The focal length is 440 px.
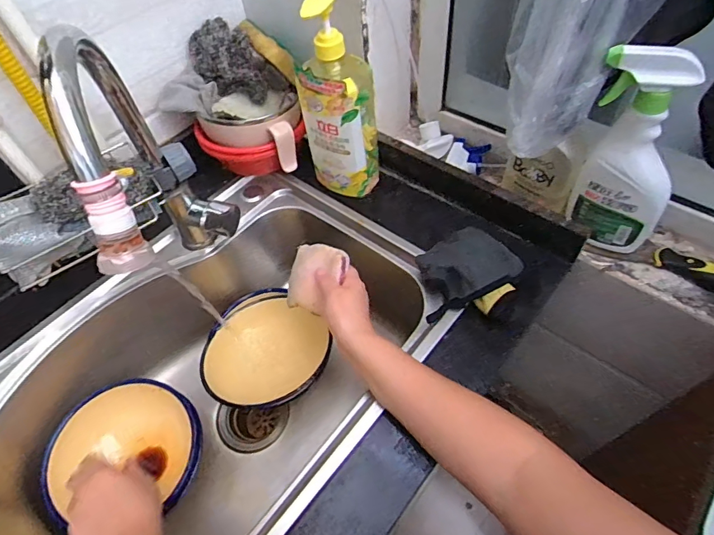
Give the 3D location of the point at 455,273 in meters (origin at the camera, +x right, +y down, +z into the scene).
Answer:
(0.118, 0.007, 0.525)

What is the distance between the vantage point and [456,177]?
603 millimetres

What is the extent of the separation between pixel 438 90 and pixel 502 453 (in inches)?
21.17

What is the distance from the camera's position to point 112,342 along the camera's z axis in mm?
668

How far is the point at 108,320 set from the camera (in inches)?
25.87

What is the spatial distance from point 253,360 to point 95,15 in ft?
1.648

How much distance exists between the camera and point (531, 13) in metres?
0.435

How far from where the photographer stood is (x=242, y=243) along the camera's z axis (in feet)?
2.398

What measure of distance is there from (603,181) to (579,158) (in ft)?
0.122

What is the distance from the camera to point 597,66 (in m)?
0.431

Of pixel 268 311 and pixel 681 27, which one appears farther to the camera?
pixel 268 311

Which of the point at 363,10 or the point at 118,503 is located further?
the point at 363,10

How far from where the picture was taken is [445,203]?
0.642 meters

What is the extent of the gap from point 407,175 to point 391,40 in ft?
0.624

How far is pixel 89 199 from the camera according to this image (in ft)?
1.017

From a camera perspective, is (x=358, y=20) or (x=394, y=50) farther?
(x=394, y=50)

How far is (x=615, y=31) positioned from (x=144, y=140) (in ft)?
1.614

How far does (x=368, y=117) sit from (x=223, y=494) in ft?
1.897

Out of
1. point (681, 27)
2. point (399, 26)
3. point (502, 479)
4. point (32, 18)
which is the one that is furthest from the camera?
point (399, 26)

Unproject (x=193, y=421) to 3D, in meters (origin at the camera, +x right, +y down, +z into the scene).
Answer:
(-0.226, 0.213, 0.604)

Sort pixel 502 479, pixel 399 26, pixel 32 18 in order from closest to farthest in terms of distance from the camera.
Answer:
pixel 502 479 < pixel 32 18 < pixel 399 26

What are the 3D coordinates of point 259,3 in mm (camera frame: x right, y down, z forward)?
(-144, -389, 640)

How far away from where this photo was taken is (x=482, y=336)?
51.8 centimetres
